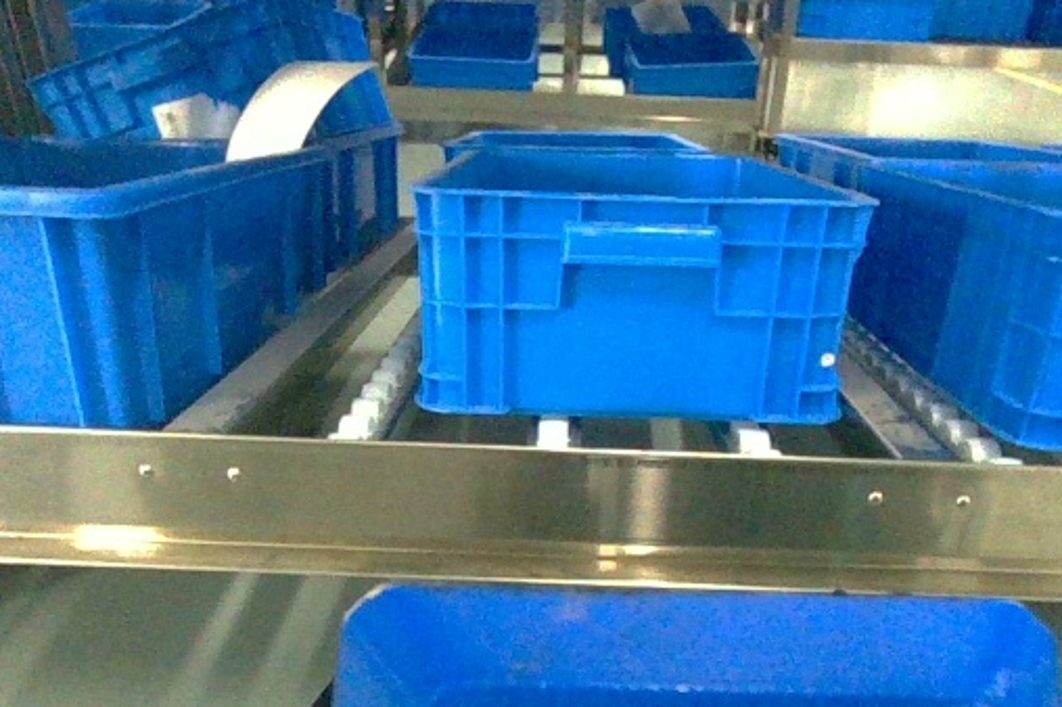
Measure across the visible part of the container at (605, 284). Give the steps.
True size: about 29.3 cm
Edges: (422, 279), (844, 291)
Size in the image = sqrt((844 - 422)^2 + (291 - 279)^2) = 422 px
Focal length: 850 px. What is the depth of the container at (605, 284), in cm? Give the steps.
Depth = focal length * true size / size in the image = 850 * 29.3 / 422 = 59.0 cm
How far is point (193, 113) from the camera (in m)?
0.96
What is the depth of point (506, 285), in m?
0.59
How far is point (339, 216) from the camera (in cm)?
104.0
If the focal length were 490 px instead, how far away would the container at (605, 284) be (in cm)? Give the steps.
Depth = focal length * true size / size in the image = 490 * 29.3 / 422 = 34.0 cm
